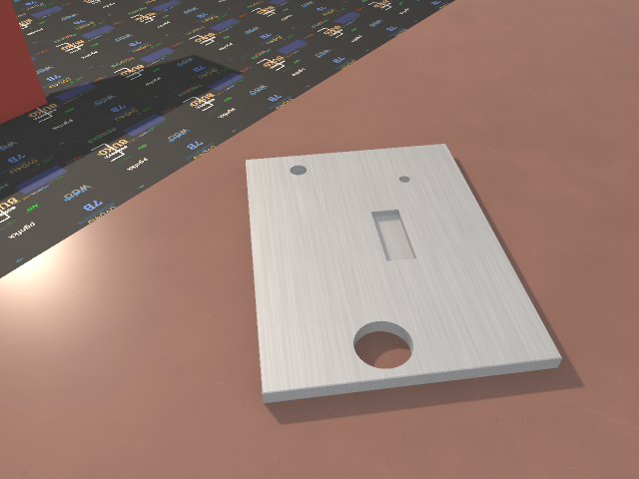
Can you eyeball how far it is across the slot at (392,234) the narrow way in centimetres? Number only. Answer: 1.8
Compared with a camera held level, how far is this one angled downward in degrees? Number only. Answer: 42
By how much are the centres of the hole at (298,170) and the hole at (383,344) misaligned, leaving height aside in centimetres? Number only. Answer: 16.0
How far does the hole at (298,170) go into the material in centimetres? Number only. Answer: 0.6
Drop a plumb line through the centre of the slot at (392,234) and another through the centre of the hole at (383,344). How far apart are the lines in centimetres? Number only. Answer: 8.5
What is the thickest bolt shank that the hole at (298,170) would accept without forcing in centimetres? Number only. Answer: 1.2
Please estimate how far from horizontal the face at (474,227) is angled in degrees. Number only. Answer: 0
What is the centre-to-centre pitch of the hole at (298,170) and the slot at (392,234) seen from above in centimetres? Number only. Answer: 9.1
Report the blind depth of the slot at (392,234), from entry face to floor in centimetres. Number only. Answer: 0.4
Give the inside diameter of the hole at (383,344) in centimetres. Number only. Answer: 3.0
